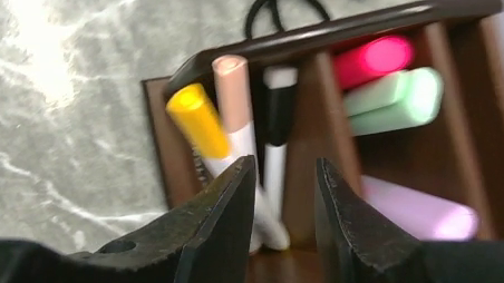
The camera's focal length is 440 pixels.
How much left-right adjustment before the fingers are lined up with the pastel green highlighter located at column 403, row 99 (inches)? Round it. 2 in right
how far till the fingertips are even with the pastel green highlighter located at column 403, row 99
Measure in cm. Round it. 3 cm
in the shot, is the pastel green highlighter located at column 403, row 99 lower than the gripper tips no
